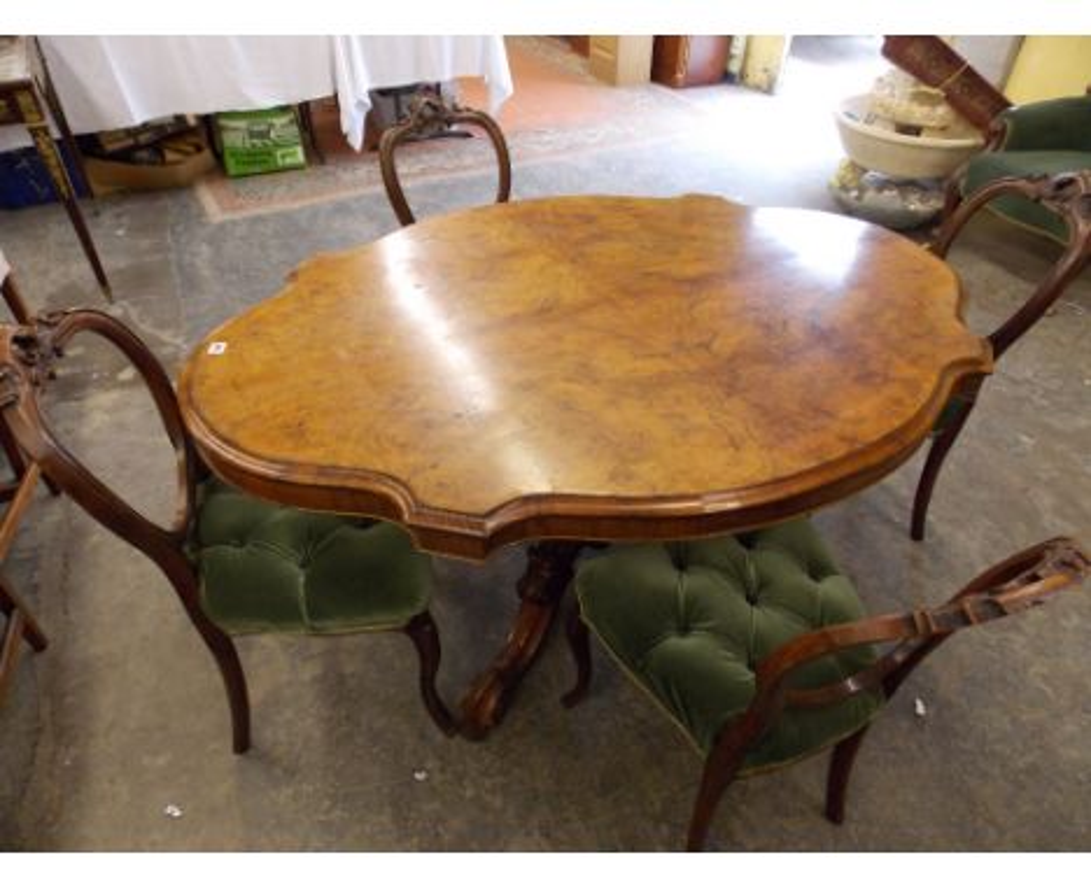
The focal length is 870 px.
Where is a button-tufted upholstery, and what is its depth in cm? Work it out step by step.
Location: (726, 630)
Opposite edges: (579, 571), (880, 697)
Apparent span = √((880 − 579)² + (697 − 571)²) = 326 px
Physical span ≈ 50.9 cm
Distance = focal length × physical span ÷ apparent span = 870 × 50.9 ÷ 326 = 135.8 cm
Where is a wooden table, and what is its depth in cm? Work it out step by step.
Location: (586, 378)
Opposite edges: (187, 420), (984, 343)
Apparent span = √((984 − 187)² + (420 − 343)²) = 801 px
Physical span ≈ 126.2 cm
Distance = focal length × physical span ÷ apparent span = 870 × 126.2 ÷ 801 = 137.1 cm
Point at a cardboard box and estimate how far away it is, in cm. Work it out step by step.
Location: (155, 175)
Opposite edges: (92, 182), (213, 154)
Apparent span = √((213 − 92)² + (182 − 154)²) = 124 px
Physical span ≈ 44.9 cm
Distance = focal length × physical span ÷ apparent span = 870 × 44.9 ÷ 124 = 315.0 cm
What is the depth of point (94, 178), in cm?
309.6
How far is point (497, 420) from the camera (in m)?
1.290
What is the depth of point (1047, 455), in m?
2.093
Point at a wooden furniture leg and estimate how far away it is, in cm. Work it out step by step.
Location: (59, 178)
Opposite edges: (22, 89), (110, 301)
Apparent span = √((110 − 22)² + (301 − 89)²) = 230 px
Physical span ≈ 59.4 cm
Distance = focal length × physical span ÷ apparent span = 870 × 59.4 ÷ 230 = 224.7 cm
